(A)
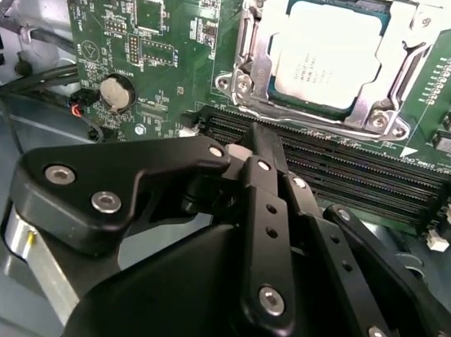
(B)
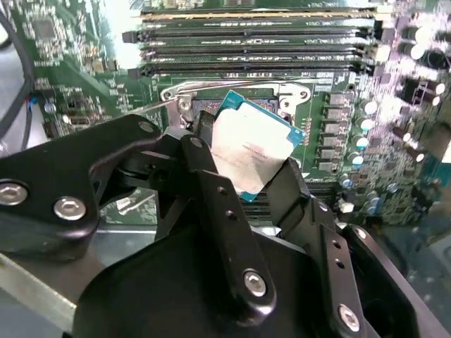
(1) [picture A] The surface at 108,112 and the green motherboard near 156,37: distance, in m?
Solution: 0.067 m
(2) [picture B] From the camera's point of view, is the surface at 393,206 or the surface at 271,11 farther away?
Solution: the surface at 393,206
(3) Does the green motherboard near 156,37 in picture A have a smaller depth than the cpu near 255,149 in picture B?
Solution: no
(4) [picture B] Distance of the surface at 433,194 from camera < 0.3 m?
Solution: yes
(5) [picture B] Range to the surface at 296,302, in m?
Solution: 0.074 m
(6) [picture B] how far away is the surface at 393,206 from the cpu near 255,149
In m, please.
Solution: 0.161 m
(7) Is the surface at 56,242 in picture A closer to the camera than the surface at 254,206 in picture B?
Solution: yes
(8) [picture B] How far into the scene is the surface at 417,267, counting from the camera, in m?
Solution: 0.205 m
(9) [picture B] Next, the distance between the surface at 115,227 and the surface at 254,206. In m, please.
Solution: 0.129 m
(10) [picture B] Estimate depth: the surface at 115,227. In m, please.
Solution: 0.256 m
